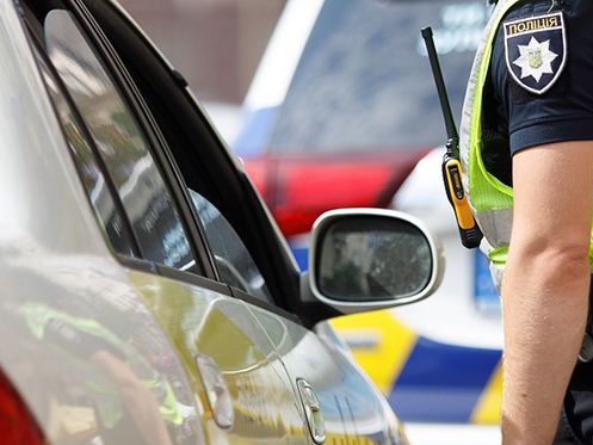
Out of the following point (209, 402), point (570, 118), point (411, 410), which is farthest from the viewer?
point (411, 410)

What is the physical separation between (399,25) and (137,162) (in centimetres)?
461

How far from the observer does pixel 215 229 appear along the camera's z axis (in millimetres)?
7053

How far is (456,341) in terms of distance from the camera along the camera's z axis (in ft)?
32.5

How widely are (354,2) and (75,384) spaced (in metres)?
6.39

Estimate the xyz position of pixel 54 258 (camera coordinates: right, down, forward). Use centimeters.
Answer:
(-23, 3, 469)

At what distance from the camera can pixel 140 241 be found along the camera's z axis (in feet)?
18.2

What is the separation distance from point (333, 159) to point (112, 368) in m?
5.55

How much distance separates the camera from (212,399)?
5202 mm

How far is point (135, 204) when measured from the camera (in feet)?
18.8

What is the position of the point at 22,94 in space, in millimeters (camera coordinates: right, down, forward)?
(-280, -130, 4973)

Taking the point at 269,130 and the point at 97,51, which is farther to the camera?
the point at 269,130

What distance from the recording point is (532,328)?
20.4ft

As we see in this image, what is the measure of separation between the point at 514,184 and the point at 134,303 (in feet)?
4.52

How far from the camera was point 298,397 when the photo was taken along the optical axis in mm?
6252

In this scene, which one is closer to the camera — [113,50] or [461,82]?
[113,50]

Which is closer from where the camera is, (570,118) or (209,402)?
(209,402)

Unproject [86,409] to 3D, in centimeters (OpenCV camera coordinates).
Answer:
(-19, 17, 444)

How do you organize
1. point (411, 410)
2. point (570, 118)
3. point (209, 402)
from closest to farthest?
point (209, 402) < point (570, 118) < point (411, 410)

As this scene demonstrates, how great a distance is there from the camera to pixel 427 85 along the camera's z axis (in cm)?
1038

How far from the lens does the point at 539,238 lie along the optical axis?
620 cm

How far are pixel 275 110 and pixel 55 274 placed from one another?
5.97 meters

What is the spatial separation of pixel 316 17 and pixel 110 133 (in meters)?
4.90
